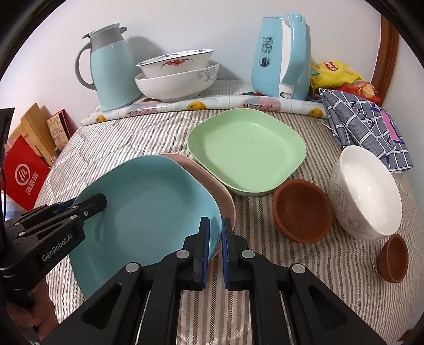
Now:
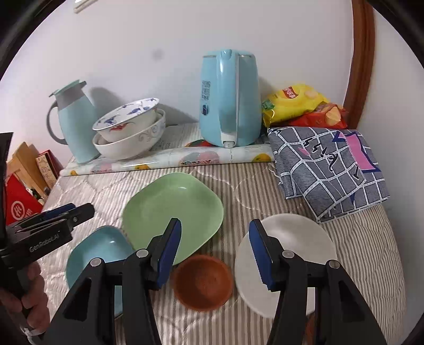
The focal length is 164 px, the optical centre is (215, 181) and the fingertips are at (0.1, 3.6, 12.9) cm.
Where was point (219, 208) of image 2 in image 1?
[301, 143]
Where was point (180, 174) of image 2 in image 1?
[250, 110]
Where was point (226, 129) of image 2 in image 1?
[288, 81]
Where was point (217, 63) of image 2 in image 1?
[285, 23]
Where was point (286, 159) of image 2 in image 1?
[341, 113]
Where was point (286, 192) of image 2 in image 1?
[342, 141]
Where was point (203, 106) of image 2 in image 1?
[263, 59]
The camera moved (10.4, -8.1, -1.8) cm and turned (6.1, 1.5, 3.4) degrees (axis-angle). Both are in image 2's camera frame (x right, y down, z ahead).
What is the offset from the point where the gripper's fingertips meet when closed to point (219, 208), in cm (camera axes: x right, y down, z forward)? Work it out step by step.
Same point in image 1: (301, 143)
Lens distortion: too large to triangulate
Depth by eye ≈ 23.2 cm
Right of the camera ≈ 0.6 cm
Down from the camera ≈ 4.0 cm
Offset = (right, down, depth) - fingertips = (0.6, 4.0, 23.2) - (0.1, 3.6, 12.9) = (0.5, 0.4, 10.3) cm
Would closing now pinch that exact spot? no
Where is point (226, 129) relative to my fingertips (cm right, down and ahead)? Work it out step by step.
Same point in image 1: (288, 81)
Lens distortion: too large to triangulate
Depth by eye ≈ 29.0 cm
Right of the camera ≈ 2.1 cm
Down from the camera ≈ -9.4 cm
Offset = (right, down, depth) - fingertips = (2.1, -9.4, 29.0) - (0.1, 3.6, 12.9) = (2.0, -13.0, 16.1) cm
Would closing now pinch that exact spot? no
